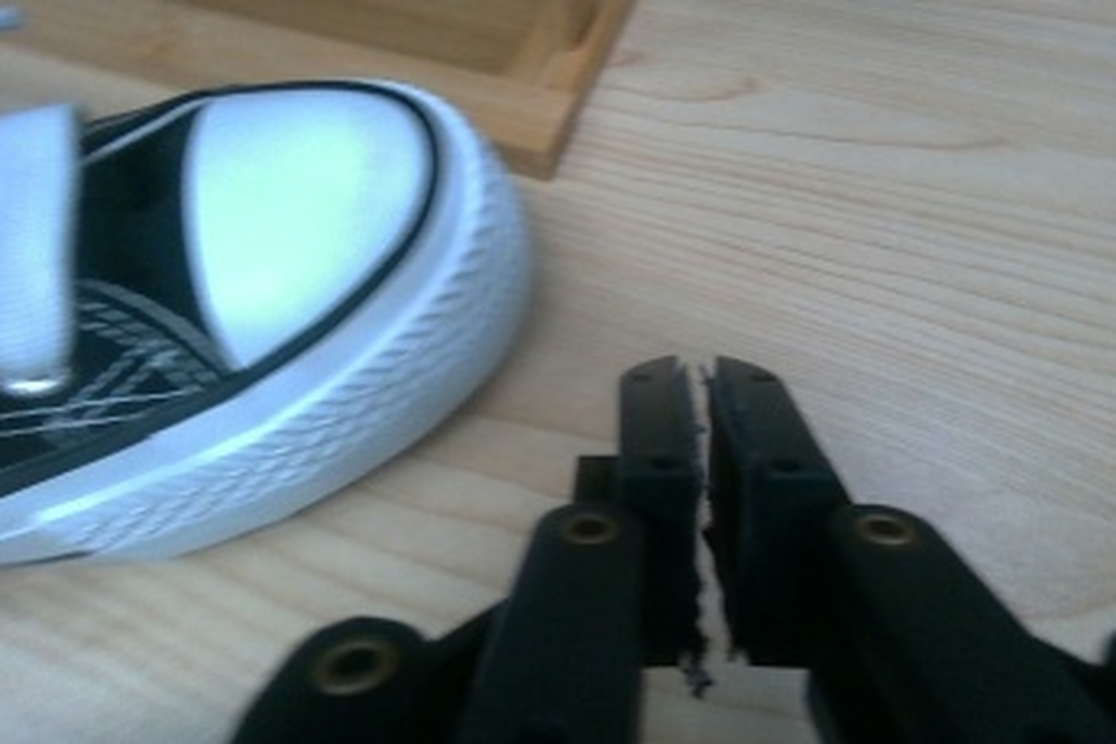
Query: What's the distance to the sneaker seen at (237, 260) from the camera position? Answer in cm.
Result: Roughly 10.7 centimetres from the viewpoint.
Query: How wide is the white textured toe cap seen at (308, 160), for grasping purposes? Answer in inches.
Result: 1.4 inches
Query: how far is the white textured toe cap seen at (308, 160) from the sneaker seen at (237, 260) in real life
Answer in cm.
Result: Approximately 2.0 centimetres.
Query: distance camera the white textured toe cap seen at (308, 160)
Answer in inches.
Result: About 4.4 inches from the camera.
